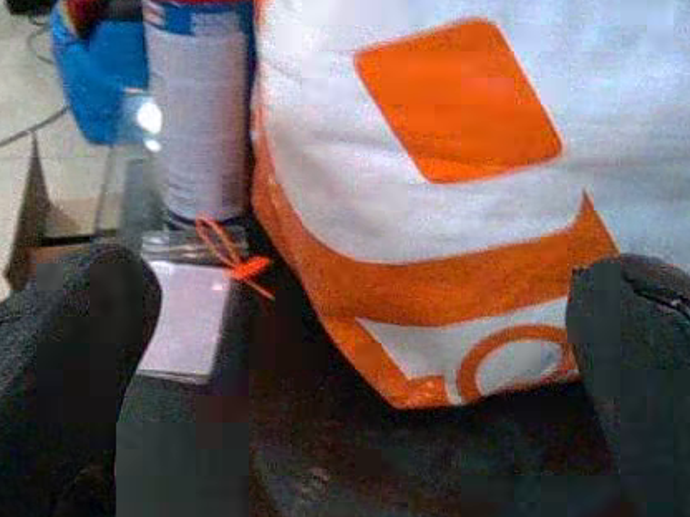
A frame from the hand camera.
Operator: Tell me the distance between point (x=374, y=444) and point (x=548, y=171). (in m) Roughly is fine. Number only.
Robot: 0.15
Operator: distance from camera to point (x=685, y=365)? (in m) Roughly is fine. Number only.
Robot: 0.07
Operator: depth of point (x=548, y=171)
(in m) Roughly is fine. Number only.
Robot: 0.25
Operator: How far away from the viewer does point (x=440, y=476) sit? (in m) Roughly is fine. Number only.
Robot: 0.31
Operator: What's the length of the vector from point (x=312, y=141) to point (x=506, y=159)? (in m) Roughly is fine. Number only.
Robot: 0.08
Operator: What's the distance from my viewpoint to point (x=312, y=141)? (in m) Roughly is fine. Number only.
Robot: 0.27
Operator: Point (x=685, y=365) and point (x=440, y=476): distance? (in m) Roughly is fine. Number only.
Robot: 0.25
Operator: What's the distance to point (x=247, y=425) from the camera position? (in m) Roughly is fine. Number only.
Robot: 0.32
